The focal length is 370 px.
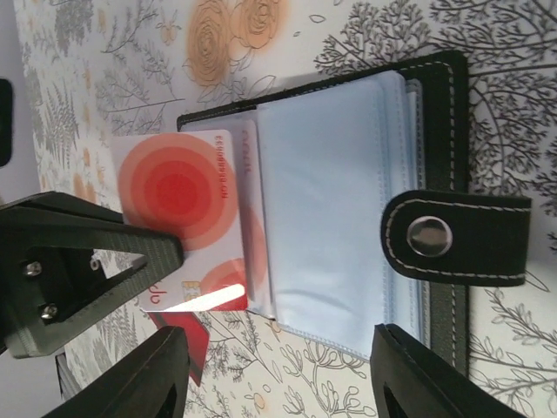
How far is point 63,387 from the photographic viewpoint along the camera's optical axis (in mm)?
672

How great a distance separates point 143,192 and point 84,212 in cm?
3.4

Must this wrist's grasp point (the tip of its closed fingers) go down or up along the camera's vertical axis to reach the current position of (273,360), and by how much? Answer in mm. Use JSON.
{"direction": "down", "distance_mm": 44}

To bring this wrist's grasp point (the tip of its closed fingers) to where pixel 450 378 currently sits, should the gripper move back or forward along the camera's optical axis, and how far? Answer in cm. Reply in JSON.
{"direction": "back", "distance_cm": 3.2}

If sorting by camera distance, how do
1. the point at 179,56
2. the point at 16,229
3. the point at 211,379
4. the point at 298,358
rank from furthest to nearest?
the point at 211,379
the point at 179,56
the point at 298,358
the point at 16,229

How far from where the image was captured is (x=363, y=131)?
0.120 metres

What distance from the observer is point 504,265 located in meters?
0.087

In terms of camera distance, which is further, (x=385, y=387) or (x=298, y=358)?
(x=298, y=358)

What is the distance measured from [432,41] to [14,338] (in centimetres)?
20.3

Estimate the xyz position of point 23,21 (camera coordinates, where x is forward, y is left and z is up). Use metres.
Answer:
(0.479, 0.331, 0.243)

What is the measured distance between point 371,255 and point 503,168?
0.154 ft

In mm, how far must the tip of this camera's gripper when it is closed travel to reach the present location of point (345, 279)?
46

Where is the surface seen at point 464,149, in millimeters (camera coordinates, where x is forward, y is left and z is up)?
(105, -52, 17)

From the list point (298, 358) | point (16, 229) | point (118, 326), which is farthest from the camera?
point (118, 326)

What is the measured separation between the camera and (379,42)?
0.402ft

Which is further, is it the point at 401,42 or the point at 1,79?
the point at 1,79

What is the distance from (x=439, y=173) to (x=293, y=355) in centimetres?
11.5

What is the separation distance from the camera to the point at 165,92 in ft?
0.762

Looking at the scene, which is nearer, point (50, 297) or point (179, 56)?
point (50, 297)

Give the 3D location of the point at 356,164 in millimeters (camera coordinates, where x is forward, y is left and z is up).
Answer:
(124, -26, 15)

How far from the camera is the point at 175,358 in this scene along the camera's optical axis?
8.5 cm

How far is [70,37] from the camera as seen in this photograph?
1.153ft

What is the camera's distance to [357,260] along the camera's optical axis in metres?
0.129

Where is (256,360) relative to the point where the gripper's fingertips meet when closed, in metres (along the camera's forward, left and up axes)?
(0.109, 0.014, -0.049)

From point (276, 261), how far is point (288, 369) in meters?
0.065

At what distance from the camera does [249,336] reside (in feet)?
0.674
